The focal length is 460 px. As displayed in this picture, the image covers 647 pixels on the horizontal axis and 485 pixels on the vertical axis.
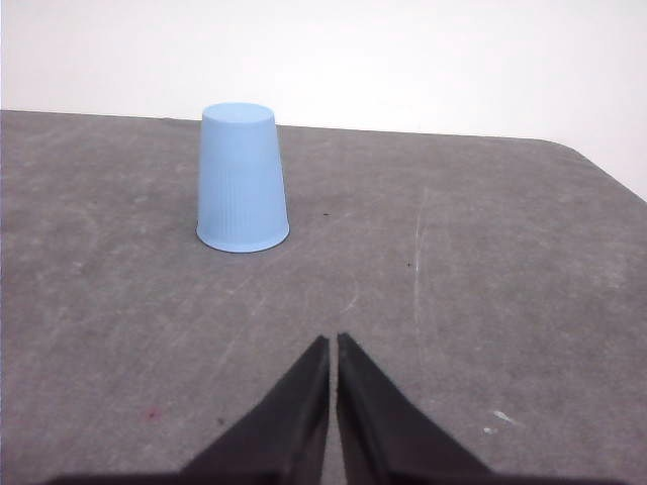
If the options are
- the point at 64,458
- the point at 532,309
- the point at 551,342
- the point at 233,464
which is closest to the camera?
the point at 233,464

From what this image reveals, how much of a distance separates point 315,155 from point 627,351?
412mm

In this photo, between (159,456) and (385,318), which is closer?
(159,456)

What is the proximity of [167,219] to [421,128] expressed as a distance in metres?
0.43

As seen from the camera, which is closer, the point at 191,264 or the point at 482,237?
the point at 191,264

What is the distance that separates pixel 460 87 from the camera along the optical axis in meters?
0.68

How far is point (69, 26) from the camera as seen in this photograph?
0.64 metres

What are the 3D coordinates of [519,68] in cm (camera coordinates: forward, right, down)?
(66.0, 26.8, -24.9)

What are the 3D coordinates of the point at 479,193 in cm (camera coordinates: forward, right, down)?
(52.8, 17.0, -5.5)

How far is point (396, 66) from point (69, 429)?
0.60 metres

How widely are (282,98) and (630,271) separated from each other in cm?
50.1

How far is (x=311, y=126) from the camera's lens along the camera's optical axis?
2.312 feet

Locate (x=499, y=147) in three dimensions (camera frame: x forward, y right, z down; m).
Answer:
(0.679, 0.248, -0.139)

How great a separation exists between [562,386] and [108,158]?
518 millimetres

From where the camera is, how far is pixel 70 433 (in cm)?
23.2

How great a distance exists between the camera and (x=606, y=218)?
1.607ft

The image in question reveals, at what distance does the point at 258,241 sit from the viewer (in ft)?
1.28

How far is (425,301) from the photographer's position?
34.5 cm

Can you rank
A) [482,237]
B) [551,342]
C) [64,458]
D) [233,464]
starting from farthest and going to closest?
[482,237]
[551,342]
[64,458]
[233,464]

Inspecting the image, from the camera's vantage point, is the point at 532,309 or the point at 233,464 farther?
the point at 532,309

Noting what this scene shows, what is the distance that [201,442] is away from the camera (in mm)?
233

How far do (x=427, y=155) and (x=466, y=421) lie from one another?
436 millimetres

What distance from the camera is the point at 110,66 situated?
663 millimetres
